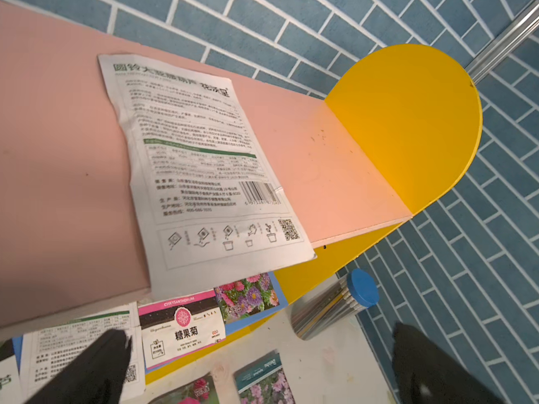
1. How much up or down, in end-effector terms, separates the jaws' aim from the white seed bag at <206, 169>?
up 0.5 cm
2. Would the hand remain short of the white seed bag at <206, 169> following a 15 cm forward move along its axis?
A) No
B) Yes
A
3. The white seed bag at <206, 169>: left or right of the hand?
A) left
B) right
A
